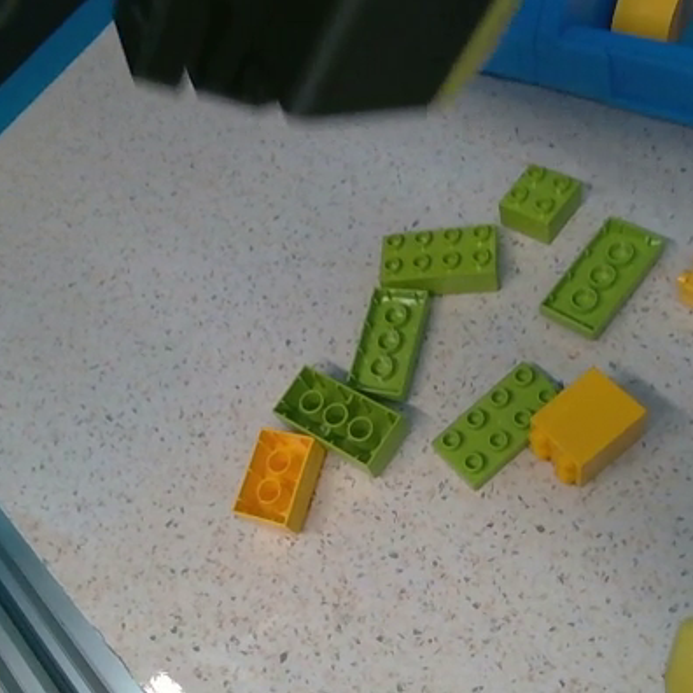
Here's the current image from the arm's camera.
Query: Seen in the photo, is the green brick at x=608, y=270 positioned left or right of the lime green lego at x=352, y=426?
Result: Right.
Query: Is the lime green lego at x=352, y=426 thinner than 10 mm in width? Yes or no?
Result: No.
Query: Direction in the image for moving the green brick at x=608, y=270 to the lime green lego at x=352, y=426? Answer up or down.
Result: Down.
